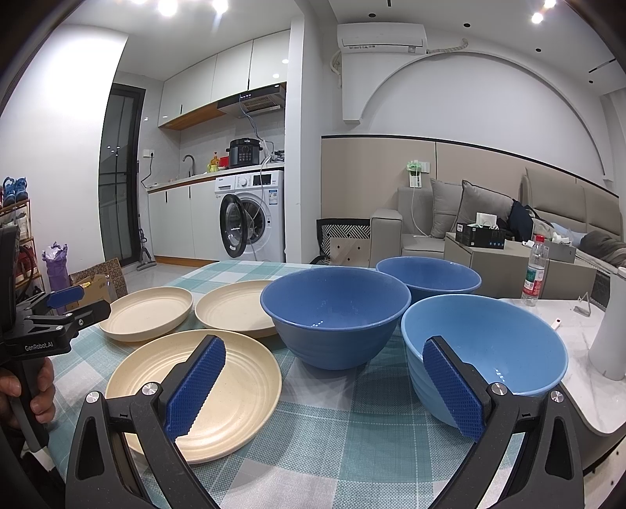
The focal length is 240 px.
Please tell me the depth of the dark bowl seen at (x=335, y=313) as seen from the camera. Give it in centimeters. 33.0 cm
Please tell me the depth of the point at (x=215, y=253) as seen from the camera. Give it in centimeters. 208.6 cm
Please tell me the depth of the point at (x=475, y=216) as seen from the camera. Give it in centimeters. 132.5 cm
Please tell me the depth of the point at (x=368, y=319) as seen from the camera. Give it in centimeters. 30.7 cm
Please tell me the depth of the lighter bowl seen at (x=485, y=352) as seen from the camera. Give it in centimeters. 21.4 cm
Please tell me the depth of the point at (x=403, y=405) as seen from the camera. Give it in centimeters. 20.3 cm
